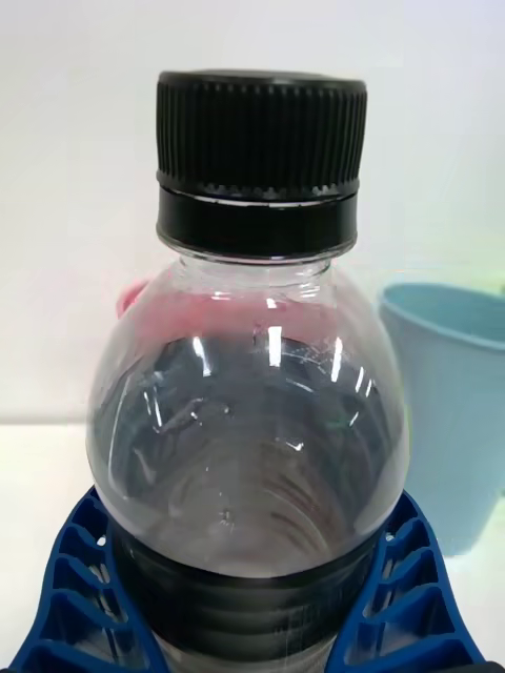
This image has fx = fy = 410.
- depth of the light blue bin @ [452, 399] (millimetres): 320
- farther from camera (the spot at [26, 538] vs the spot at [407, 184]): spot at [407, 184]
- measured depth of the spot at [65, 464] (millimetres): 443
- deeper object, the spot at [478, 27] vs the spot at [19, 626]: spot at [478, 27]
- measured depth of the spot at [288, 69] (millimetres): 396
